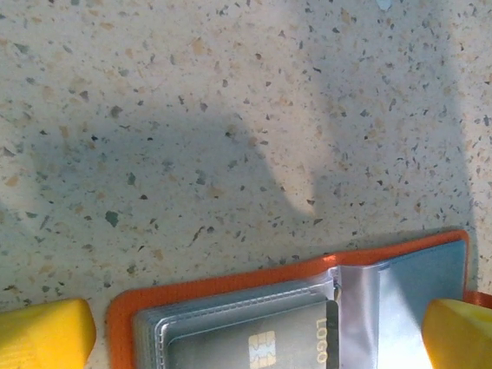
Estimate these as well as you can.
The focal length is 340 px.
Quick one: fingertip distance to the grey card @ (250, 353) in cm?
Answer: 1.5
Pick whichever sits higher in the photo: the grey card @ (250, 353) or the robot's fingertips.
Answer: the robot's fingertips
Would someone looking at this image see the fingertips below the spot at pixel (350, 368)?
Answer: no
